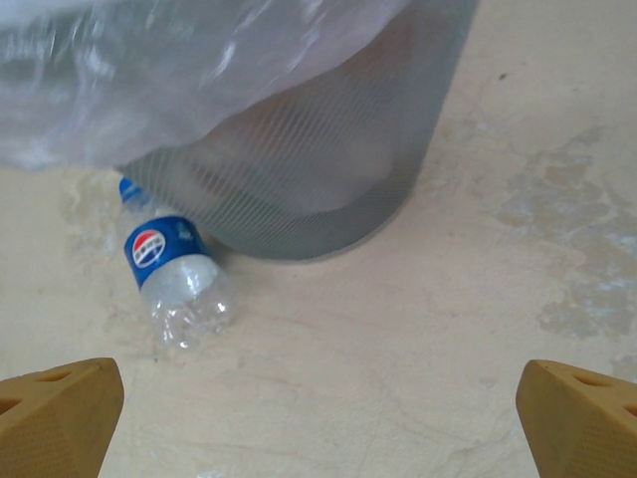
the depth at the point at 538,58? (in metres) 0.347 m from the camera.
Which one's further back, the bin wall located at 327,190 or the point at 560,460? The more distant is the bin wall located at 327,190.
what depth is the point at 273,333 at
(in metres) Its depth is about 0.300 m.
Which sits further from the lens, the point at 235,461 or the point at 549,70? The point at 549,70 sits farther back.
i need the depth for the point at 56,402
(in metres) Around 0.073 m.
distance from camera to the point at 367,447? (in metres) 0.265 m from the camera.
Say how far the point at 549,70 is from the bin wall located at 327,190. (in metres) Somewhere around 0.269 m.
